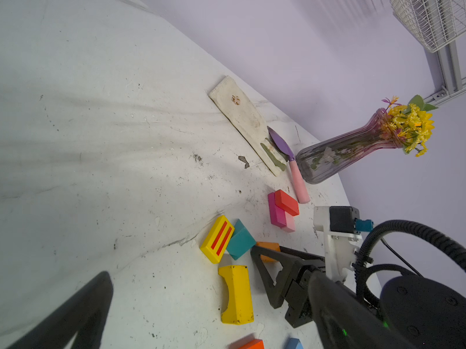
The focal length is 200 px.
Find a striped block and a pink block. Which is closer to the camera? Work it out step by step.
Striped block: at (214, 245), depth ≈ 26.1 cm
Pink block: at (278, 215), depth ≈ 38.5 cm
Compare the depths: 26.1 < 38.5
Closer: striped block
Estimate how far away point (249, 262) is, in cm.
30.7
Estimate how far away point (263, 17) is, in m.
0.460
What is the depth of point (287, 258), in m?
0.251
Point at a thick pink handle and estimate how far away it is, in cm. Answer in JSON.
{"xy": [303, 199], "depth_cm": 47.5}
